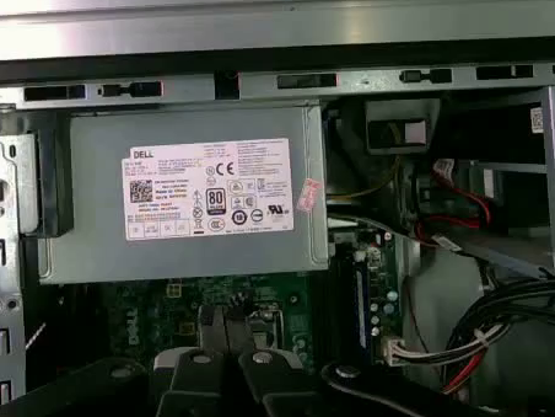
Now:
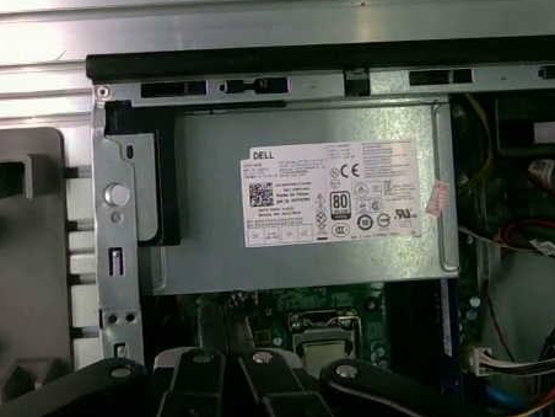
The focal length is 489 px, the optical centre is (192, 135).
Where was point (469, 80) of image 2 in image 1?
[334, 84]
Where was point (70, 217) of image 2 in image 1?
hidden
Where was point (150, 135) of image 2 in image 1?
[31, 136]
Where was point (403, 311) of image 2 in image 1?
[325, 305]
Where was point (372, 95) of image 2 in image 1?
[242, 98]
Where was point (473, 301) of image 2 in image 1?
[390, 296]
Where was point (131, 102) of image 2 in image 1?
[16, 105]
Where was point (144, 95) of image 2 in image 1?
[27, 98]
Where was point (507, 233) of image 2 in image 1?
[419, 229]
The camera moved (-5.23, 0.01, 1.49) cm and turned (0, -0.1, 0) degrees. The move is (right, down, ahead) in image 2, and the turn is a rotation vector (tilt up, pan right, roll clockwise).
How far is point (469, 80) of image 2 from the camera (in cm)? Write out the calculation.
In image 1: (334, 84)
Lens distortion: small
With the camera's turn undone = (334, 84) rotated by (0, 0.1, 0) degrees = (335, 84)
Shift in x = 335 - 469 = -134 px
Pixels from centre = 335 - 192 = 143 px
Depth = (focal length * move right - pixels from centre * move ahead) / shift = (489 * (-5.23) - 143 * 1.49) / (-134) = (-2557.47 - 213.07) / (-134) = -2770.54 / (-134) = 20.7 cm
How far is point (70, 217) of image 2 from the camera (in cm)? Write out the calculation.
In image 1: hidden, so can't triangulate
Depth by eye: about 36.3 cm
